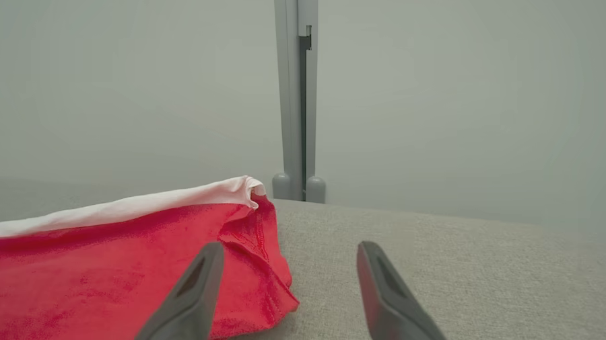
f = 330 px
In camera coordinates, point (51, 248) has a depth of 227 millimetres.
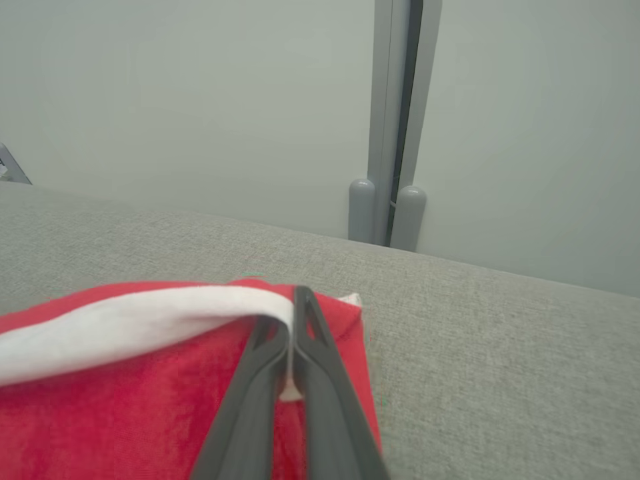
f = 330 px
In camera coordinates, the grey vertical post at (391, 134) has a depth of 461 millimetres.
